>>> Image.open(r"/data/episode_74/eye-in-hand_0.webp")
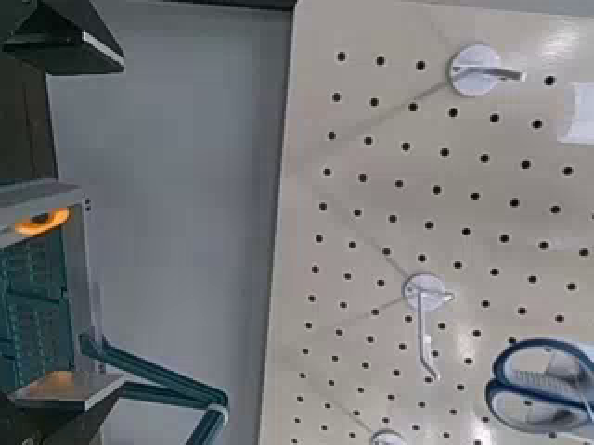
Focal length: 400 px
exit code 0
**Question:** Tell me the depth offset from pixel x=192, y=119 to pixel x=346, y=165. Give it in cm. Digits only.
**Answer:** -6.1

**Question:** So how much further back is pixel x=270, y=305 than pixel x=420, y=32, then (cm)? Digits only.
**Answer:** 10.2

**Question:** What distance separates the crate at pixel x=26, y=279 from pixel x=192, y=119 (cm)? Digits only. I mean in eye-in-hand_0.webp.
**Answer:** 18.6

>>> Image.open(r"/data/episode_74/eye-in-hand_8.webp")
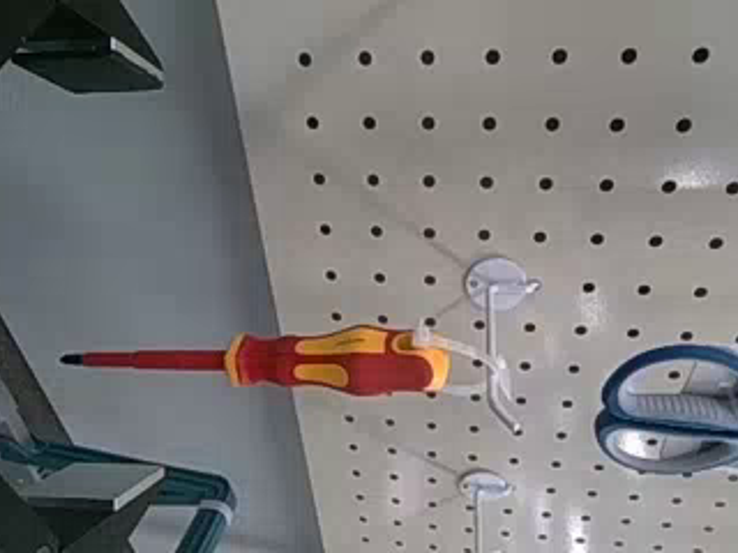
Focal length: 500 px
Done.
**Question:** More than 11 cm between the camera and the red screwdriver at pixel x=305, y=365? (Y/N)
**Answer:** Y

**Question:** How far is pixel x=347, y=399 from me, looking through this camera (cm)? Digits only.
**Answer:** 34.2

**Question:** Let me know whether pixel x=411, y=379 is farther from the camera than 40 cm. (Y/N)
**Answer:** N

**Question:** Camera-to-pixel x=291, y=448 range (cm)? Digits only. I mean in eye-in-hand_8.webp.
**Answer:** 43.8

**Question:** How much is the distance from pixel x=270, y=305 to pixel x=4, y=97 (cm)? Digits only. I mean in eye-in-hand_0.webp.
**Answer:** 30.8

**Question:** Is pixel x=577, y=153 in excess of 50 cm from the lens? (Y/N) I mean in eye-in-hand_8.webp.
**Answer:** N

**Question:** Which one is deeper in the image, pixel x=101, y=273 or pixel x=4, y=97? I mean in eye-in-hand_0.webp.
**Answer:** pixel x=101, y=273

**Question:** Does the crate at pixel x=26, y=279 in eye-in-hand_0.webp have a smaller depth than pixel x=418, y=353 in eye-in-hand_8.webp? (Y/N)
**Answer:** N

